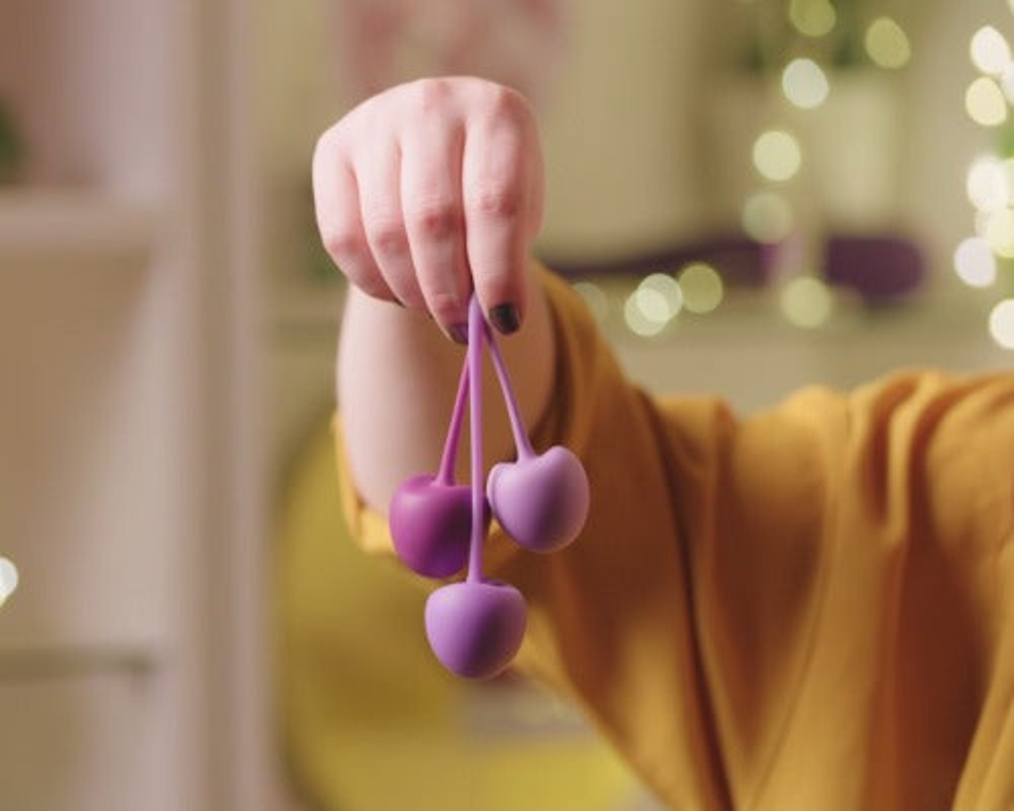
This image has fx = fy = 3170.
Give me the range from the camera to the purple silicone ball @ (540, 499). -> roughly 104.3 cm
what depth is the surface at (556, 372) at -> roughly 130.0 cm
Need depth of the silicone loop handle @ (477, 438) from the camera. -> roughly 108.0 cm
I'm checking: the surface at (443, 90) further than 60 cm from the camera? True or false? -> true
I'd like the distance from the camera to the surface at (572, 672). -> roughly 134.8 cm
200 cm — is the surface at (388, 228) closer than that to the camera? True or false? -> true
